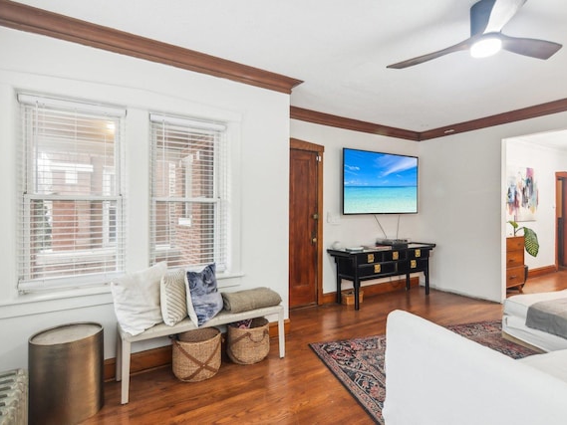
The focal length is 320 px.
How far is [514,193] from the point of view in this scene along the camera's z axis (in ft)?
18.3

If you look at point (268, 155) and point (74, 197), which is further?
point (268, 155)

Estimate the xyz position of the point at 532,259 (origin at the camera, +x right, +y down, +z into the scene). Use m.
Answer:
(4.76, 0.89, 5.95)

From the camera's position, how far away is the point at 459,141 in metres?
4.70

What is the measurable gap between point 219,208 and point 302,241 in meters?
1.49

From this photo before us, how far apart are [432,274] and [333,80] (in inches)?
142

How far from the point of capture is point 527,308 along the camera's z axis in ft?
8.74

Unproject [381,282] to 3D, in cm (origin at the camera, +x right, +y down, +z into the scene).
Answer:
(150, 107, 485)

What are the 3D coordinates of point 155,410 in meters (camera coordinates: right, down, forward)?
(-0.81, 1.26, 2.05)

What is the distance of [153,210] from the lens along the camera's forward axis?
266 cm

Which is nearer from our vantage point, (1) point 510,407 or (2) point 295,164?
(1) point 510,407

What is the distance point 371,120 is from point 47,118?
375 centimetres

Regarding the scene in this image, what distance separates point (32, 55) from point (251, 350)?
2637 mm

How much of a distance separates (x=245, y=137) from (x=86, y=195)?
1.37 metres

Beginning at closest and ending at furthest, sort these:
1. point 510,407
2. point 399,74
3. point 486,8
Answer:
1. point 510,407
2. point 486,8
3. point 399,74

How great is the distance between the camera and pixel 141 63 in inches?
99.9

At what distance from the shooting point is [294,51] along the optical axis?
260 cm

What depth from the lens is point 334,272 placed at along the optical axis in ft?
14.4

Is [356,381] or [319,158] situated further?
[319,158]

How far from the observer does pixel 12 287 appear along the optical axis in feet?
6.97

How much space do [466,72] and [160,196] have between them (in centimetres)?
297

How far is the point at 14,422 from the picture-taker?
5.07 feet

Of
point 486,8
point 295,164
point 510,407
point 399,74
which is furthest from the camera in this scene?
point 295,164
